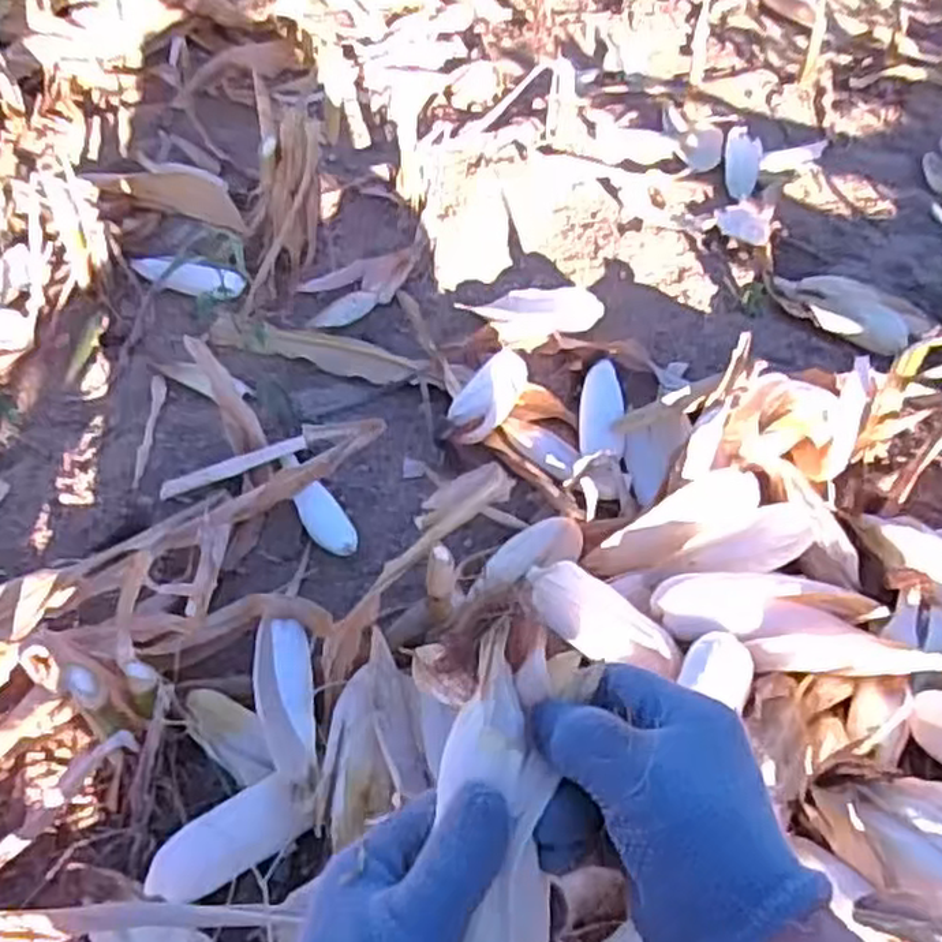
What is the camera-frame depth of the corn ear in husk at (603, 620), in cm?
85.5
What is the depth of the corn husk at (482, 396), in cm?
117.0
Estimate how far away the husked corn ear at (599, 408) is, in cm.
115.9
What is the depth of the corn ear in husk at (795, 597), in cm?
84.8
